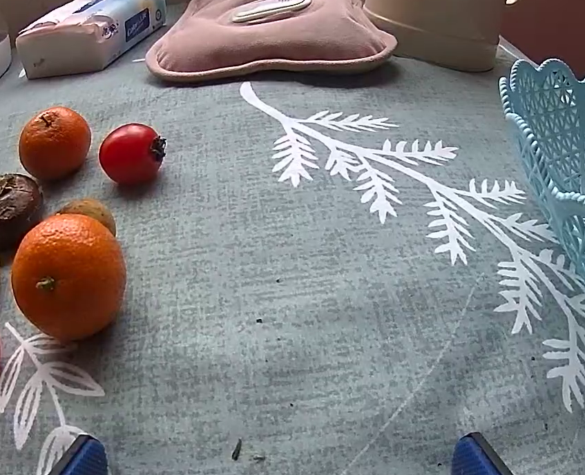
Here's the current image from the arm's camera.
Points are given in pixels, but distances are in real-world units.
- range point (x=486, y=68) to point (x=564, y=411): 30.8 centimetres.
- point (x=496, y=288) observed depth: 14.3 centimetres.
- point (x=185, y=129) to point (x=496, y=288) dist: 16.9 centimetres.
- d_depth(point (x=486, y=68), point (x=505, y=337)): 19.6 centimetres.
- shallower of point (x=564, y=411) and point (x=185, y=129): Point (x=564, y=411).
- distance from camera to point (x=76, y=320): 11.4 centimetres.
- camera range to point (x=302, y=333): 12.8 centimetres.
